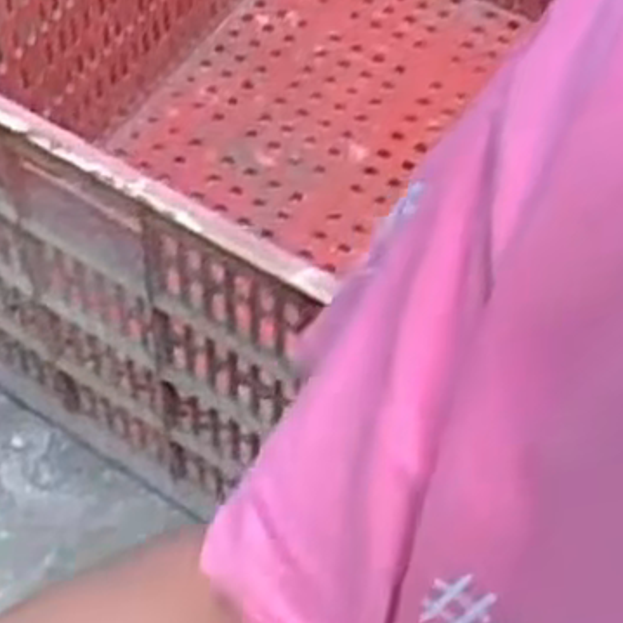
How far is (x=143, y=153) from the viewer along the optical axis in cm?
115.6

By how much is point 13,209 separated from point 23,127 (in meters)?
0.121

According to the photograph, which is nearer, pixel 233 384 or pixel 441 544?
pixel 441 544

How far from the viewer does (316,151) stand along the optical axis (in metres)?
1.172

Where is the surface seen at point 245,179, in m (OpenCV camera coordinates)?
(-0.058, -0.117, 1.156)

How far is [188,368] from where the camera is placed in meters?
0.836

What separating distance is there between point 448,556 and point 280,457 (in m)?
0.072

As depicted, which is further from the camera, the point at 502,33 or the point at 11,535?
the point at 502,33

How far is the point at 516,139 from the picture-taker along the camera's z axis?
0.983 feet

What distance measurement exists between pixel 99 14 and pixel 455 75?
36.1 cm

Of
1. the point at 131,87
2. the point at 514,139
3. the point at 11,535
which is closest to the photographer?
the point at 514,139

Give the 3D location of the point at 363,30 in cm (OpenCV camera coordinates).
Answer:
(5.2, -27.4, 126.6)

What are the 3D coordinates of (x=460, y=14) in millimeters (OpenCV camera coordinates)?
(146, -288, 1266)

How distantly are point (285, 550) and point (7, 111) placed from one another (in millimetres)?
368

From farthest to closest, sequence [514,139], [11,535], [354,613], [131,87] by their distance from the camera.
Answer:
[131,87], [11,535], [354,613], [514,139]

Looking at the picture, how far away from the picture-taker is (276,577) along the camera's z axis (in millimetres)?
397

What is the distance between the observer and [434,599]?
1.133ft

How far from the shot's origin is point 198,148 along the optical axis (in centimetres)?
115.8

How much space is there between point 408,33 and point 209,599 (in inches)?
36.68

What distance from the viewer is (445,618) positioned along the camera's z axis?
348 mm

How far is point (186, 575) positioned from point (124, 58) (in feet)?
2.511

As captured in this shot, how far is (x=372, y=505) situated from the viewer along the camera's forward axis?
355 millimetres

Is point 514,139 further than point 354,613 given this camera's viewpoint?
No
